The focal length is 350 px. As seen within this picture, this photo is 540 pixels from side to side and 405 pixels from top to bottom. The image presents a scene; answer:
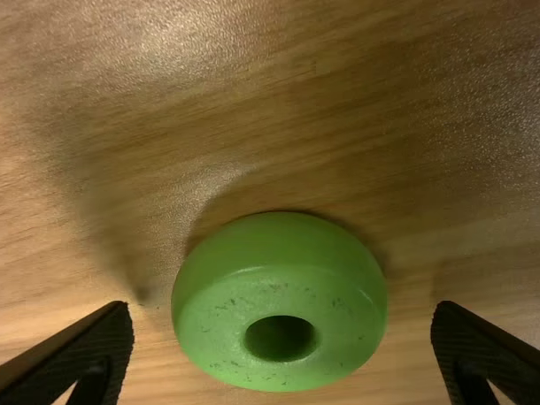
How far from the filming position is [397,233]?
8.7 centimetres

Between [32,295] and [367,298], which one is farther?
[32,295]

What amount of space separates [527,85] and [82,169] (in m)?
0.094

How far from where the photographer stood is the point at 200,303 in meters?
0.072

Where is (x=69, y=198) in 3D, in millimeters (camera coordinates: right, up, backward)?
(-47, 1, -81)

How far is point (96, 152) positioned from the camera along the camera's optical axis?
2.94 inches

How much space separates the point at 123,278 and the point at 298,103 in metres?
0.068

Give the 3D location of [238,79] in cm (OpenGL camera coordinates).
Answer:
(-0.6, 2.3, -6.6)

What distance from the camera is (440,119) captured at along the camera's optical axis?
0.070 metres

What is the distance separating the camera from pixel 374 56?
0.063 metres

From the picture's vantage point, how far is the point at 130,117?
2.76 inches

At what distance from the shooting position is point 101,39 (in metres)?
0.062

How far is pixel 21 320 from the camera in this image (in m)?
0.107

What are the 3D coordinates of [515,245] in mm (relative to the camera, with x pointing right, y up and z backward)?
(65, -11, -89)

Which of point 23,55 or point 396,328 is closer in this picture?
point 23,55

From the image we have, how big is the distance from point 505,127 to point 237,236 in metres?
0.061

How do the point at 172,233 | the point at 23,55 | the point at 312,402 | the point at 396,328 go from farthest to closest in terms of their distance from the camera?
the point at 312,402, the point at 396,328, the point at 172,233, the point at 23,55

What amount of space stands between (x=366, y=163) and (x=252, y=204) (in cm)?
2.8

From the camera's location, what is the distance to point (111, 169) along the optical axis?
77mm

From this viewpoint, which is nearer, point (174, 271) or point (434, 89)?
point (434, 89)

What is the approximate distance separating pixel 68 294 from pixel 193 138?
64 millimetres

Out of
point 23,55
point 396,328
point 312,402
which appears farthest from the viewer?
point 312,402

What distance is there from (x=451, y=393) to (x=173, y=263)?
0.235ft
